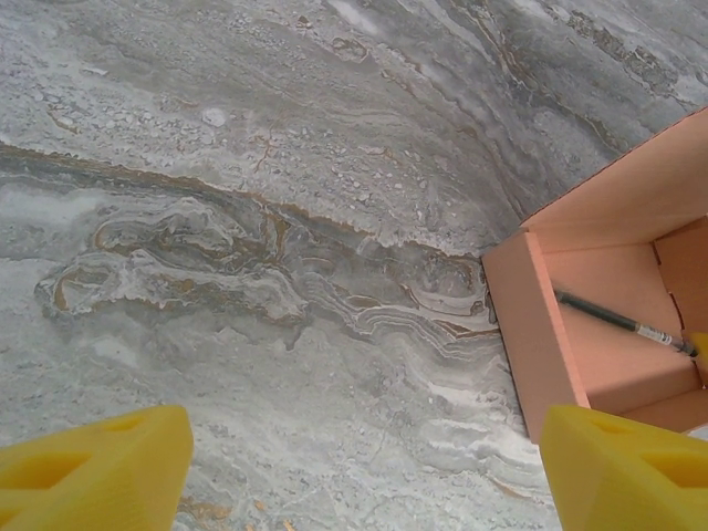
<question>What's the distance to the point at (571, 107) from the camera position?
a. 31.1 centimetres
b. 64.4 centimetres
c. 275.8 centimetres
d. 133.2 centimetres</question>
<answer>a</answer>
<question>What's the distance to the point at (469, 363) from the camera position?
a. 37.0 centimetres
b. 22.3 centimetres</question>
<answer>b</answer>
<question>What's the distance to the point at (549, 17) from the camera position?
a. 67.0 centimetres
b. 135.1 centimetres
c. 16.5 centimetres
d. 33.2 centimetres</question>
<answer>d</answer>
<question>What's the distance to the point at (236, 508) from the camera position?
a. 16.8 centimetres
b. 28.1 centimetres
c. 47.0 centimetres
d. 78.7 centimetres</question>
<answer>a</answer>
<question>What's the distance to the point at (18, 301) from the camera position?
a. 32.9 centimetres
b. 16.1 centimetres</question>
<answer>b</answer>
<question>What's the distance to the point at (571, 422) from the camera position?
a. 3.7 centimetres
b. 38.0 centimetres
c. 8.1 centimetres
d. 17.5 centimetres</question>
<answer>c</answer>
